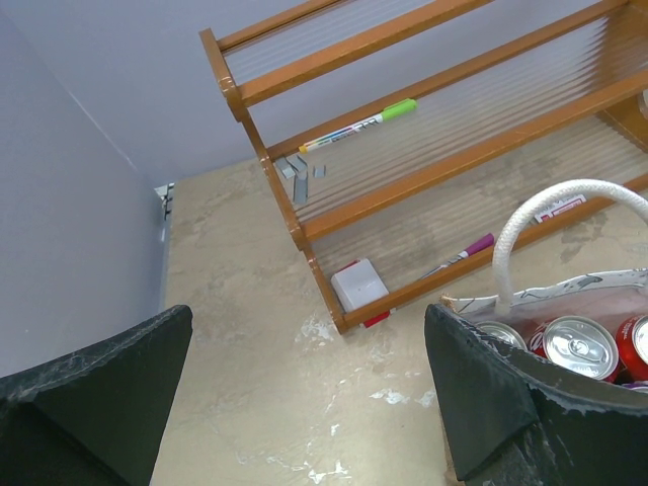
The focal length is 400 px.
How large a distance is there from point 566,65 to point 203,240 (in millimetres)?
548

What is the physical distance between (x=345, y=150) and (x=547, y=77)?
257 millimetres

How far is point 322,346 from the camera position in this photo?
484 millimetres

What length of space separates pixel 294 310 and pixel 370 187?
205mm

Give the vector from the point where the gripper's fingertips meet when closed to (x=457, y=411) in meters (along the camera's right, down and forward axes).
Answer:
(0.045, 0.023, -0.036)

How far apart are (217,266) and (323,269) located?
165 millimetres

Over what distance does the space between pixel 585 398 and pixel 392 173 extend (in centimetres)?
35.9

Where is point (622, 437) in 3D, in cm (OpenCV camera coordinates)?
(3.9, 2.5, 5.2)

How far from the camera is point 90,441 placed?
0.274ft

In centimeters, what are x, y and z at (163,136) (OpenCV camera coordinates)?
(-26.8, -17.8, 63.3)

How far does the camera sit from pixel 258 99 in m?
0.298

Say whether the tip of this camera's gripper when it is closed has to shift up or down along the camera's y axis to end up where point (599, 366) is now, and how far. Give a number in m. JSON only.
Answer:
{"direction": "down", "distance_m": 0.069}

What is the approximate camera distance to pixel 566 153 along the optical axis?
1.831 ft

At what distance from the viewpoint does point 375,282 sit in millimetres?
499

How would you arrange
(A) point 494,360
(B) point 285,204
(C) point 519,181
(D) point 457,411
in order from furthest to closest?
(C) point 519,181 → (B) point 285,204 → (D) point 457,411 → (A) point 494,360

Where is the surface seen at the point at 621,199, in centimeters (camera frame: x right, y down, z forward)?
(18.8, -3.0, 25.1)

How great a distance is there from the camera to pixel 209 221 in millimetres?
640

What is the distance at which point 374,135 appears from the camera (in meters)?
0.439

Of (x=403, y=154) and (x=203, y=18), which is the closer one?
(x=403, y=154)

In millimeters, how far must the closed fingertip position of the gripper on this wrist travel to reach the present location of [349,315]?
327

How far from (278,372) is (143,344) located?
392 millimetres

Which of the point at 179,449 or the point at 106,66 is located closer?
the point at 179,449

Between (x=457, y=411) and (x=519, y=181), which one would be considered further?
(x=519, y=181)

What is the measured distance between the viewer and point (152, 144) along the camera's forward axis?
64.2cm

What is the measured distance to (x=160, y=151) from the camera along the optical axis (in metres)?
0.656

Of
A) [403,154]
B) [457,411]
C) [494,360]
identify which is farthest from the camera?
[403,154]

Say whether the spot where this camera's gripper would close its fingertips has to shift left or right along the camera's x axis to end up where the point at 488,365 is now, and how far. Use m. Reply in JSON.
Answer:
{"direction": "right", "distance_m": 0.046}
